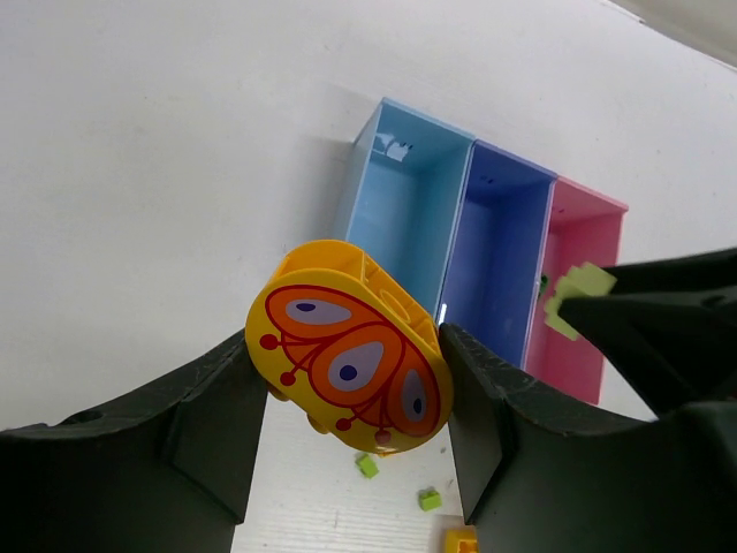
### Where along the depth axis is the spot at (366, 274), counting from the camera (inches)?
5.2

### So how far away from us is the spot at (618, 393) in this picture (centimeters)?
43.7

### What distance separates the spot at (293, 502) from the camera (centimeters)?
33.0

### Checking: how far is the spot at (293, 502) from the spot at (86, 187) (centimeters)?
26.9

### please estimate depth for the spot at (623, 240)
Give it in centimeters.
46.2

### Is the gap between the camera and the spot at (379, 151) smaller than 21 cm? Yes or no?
no

